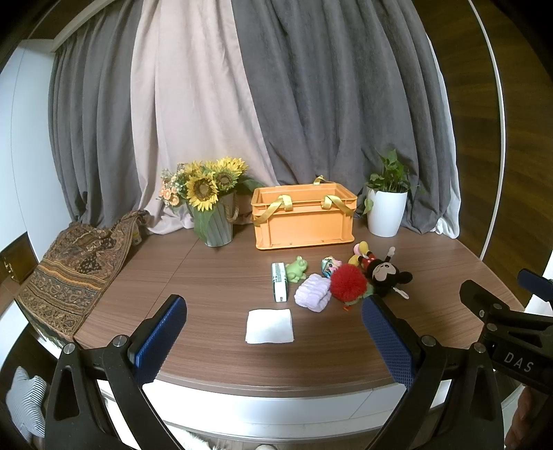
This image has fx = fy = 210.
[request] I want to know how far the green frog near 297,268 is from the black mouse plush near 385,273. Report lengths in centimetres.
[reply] 19.6cm or so.
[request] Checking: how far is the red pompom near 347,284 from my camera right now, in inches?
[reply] That's 14.9in.
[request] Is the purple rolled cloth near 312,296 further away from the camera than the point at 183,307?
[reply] yes
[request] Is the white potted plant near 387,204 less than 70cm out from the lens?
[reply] yes
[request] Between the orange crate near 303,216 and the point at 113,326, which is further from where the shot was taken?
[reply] It's the orange crate near 303,216.
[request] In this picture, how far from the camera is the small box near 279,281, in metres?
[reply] Depth: 0.407m.
